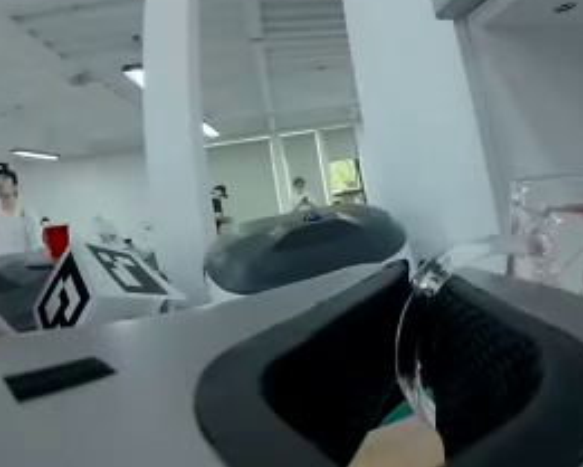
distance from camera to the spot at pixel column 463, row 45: 0.6 ft
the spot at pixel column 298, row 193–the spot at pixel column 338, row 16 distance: 8.8 ft
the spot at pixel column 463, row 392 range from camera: 0.3 ft
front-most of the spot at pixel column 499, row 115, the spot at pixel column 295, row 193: the spot at pixel column 499, row 115
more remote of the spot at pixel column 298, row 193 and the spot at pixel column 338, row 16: the spot at pixel column 298, row 193
